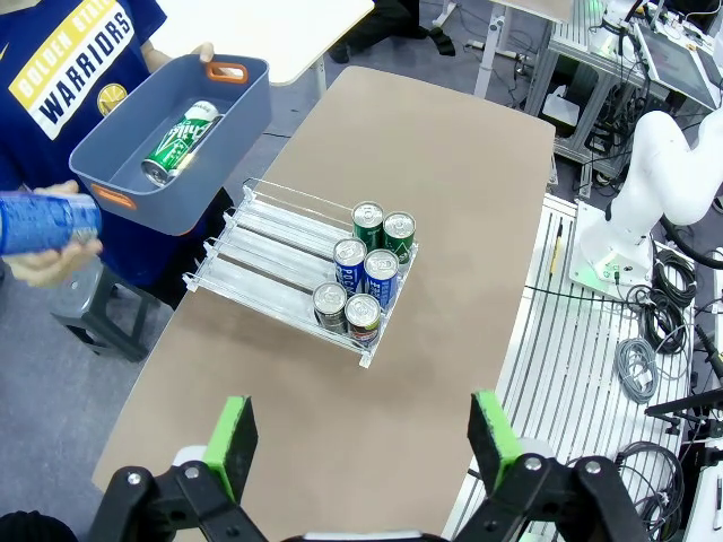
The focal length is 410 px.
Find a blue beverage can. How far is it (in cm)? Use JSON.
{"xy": [382, 262], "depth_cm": 60.1}
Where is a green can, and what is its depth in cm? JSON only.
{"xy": [400, 226], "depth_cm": 63.1}
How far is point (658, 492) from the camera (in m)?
0.627
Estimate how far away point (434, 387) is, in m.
0.659
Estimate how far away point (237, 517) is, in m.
0.080
